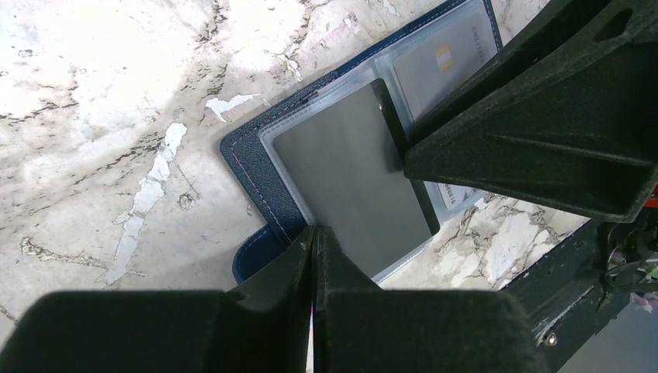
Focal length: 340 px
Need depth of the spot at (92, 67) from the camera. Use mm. 108 mm
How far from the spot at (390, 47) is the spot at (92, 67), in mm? 115 mm
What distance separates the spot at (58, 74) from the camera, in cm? 10.5 cm
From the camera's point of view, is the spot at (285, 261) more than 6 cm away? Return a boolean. true
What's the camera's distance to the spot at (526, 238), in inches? 9.6 in
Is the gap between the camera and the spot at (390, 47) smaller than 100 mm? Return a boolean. false
